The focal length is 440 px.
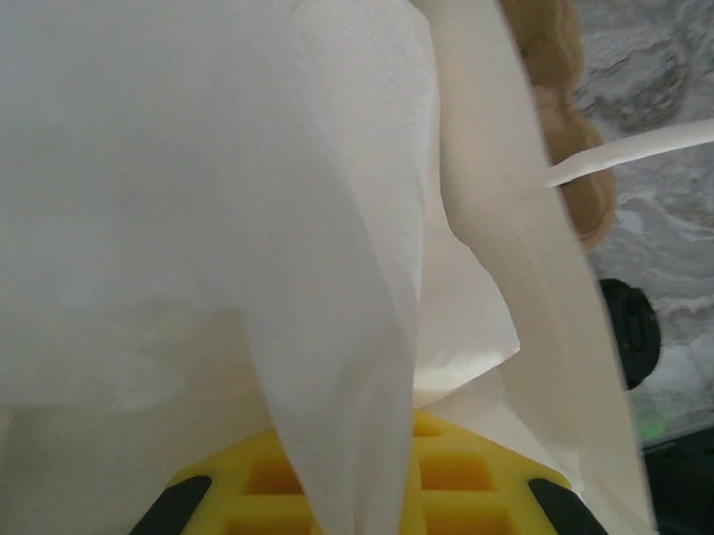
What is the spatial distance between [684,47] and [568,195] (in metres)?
0.25

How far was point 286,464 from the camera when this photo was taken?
0.227 ft

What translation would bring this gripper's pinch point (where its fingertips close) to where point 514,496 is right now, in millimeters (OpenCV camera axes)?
(19, -5, -35)

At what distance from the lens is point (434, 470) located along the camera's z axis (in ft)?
0.23

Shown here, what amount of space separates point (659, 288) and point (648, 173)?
0.11 m

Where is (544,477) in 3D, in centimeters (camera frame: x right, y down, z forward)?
(2.6, 3.0, 6.2)

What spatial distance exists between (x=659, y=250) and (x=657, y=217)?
3.1cm

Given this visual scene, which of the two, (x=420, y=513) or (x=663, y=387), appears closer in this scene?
(x=420, y=513)

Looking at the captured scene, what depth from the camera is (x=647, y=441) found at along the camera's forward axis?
404mm

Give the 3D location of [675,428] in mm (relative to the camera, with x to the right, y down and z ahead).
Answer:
(298, 153, 412)

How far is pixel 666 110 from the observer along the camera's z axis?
1.389ft

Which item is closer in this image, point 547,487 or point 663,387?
point 547,487

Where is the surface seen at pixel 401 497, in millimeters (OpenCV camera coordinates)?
(5, 30, 58)

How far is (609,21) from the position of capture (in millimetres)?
412

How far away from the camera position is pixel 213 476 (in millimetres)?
63

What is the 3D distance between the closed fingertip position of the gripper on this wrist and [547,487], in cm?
4.1

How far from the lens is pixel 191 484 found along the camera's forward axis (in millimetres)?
61

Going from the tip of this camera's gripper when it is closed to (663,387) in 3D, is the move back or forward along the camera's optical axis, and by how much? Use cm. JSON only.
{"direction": "forward", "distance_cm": 31.7}

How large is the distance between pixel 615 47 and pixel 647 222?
0.557 ft

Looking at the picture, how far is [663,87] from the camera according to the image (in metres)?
0.42

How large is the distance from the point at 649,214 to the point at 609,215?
131 millimetres

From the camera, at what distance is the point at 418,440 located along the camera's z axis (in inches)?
2.88
